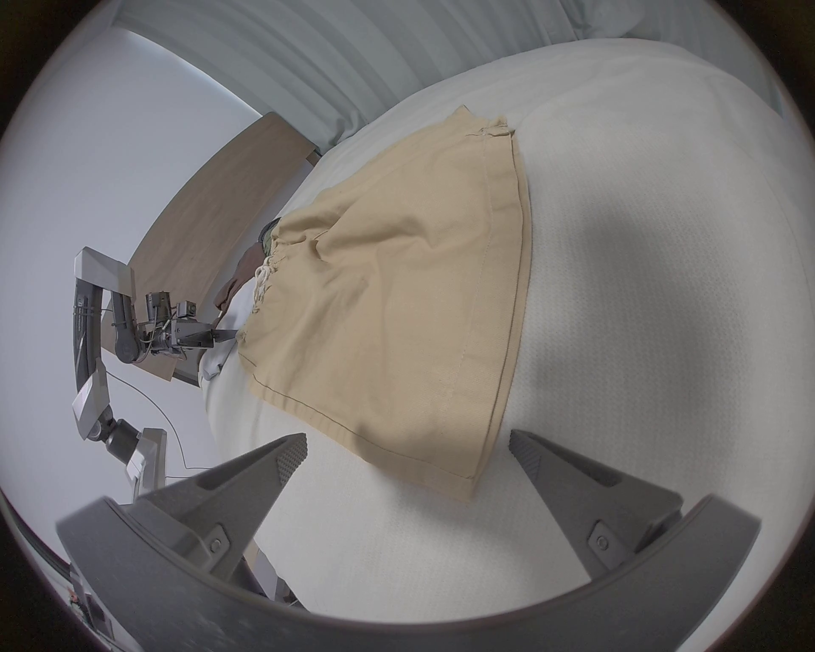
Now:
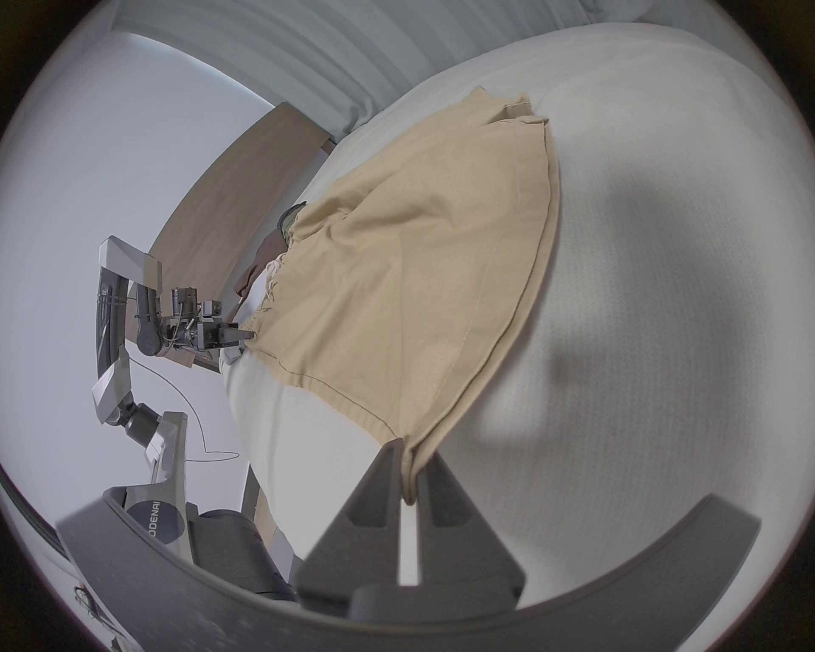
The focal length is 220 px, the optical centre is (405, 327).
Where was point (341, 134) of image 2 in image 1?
[327, 146]
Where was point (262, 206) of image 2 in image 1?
[245, 216]
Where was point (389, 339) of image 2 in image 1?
[362, 369]
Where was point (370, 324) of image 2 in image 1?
[344, 352]
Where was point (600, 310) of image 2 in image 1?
[565, 350]
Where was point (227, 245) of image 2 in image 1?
[208, 256]
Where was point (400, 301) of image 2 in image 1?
[373, 331]
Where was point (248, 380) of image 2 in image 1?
[227, 399]
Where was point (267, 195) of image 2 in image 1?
[250, 206]
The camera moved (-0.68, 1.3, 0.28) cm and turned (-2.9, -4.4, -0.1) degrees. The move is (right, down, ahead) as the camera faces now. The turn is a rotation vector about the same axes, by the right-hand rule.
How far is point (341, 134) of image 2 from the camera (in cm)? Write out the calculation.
Same point in image 1: (327, 146)
Lens distortion: too large to triangulate
Depth by eye ~ 101.8 cm
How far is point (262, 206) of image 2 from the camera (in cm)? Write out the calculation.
Same point in image 1: (245, 216)
Lens distortion: too large to triangulate
Depth by eye ~ 88.4 cm
